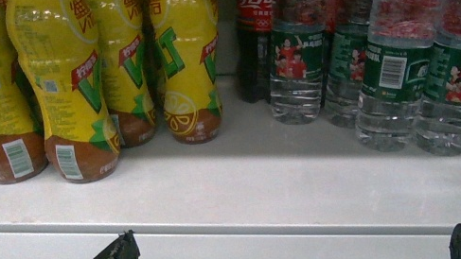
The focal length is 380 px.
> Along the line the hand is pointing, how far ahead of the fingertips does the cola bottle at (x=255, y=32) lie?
Approximately 0.424 meters
